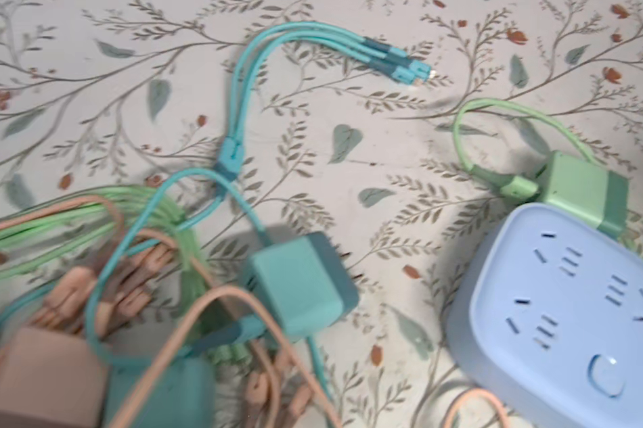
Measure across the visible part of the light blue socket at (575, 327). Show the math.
Real size ≈ 10.1 cm
Opposite edges: (520, 413), (627, 249)
Apparent size = √((627 - 520)² + (413 - 249)²) = 196 px
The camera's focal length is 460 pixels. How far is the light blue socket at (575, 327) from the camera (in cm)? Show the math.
Distance from the camera = focal length × real size / apparent size = 460 × 10.1 / 196 = 23.7 cm
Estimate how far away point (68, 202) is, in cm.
23.9
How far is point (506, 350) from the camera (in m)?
0.209
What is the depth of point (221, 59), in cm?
30.2
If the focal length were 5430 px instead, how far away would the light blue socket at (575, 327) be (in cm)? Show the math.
Distance from the camera = focal length × real size / apparent size = 5430 × 10.1 / 196 = 279.8 cm
